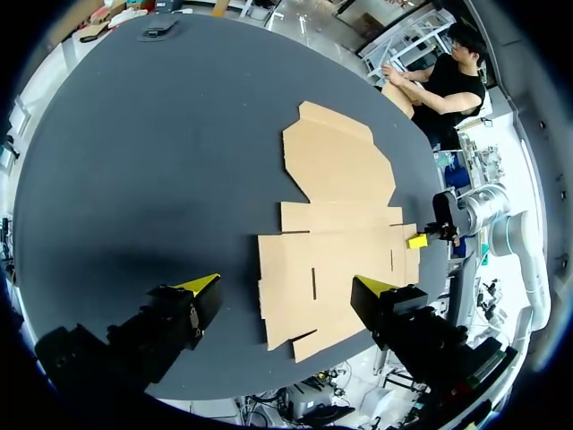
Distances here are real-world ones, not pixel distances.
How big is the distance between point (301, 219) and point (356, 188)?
0.127 metres

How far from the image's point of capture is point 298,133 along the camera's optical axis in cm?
26.3

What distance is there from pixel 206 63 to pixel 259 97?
0.367 feet

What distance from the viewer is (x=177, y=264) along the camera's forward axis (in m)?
0.162

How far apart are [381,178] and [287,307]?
29.9cm

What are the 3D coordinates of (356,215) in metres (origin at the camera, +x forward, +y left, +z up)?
(0.291, -0.111, -0.008)

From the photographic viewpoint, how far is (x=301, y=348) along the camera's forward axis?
7.95 inches

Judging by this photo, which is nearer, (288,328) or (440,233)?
(288,328)

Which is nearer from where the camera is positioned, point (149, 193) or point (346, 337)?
point (149, 193)

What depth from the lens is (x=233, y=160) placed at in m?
0.210

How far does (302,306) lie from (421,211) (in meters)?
0.432

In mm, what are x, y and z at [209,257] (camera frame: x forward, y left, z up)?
(180, 81, -48)

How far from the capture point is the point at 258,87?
0.246 metres

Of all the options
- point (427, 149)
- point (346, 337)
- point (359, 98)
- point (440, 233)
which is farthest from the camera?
point (427, 149)

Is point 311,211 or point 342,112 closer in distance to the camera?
point 311,211

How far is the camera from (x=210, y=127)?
0.664 feet

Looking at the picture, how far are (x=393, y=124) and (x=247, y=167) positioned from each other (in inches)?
18.57

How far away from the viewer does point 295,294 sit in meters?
0.216

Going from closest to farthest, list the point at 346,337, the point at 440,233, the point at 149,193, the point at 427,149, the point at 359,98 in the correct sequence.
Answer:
the point at 149,193
the point at 346,337
the point at 440,233
the point at 359,98
the point at 427,149

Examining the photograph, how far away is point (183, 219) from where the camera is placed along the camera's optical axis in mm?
174

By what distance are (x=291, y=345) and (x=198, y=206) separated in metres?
0.207

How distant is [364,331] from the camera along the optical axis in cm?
26.6

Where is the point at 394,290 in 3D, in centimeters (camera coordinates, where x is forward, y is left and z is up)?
(7.5, -5.2, -3.9)
